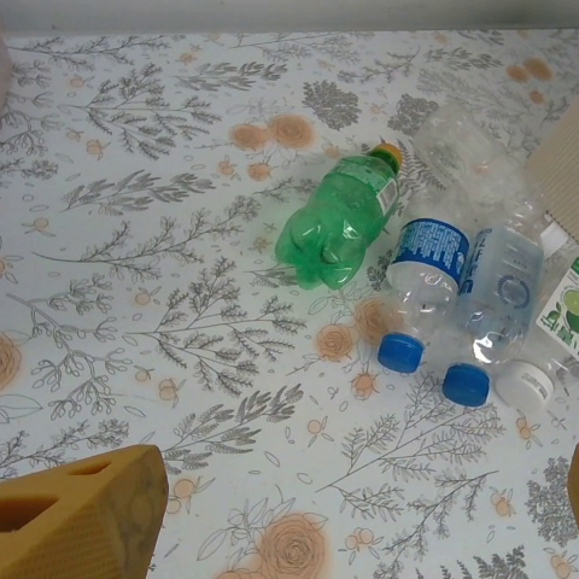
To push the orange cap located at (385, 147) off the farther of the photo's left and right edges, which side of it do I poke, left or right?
right
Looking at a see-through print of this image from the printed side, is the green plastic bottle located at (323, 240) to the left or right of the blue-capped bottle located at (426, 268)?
left
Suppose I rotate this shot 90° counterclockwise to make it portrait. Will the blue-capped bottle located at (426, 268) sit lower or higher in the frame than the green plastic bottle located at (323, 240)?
higher
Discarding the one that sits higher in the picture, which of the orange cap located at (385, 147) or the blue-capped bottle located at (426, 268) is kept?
the blue-capped bottle
